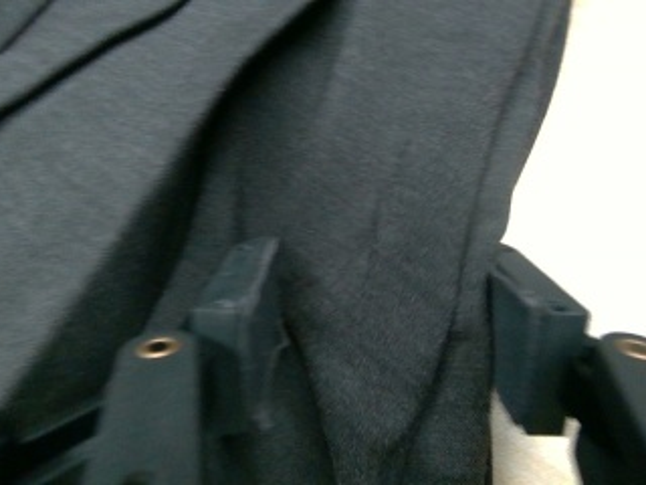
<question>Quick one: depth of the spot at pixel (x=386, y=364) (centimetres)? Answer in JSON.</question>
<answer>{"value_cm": 9.1}</answer>
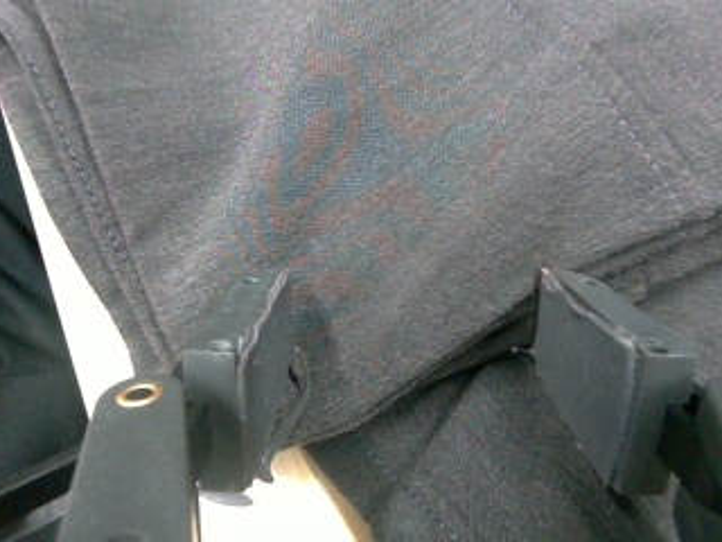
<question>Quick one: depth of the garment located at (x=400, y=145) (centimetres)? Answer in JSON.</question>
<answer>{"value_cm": 14.0}</answer>
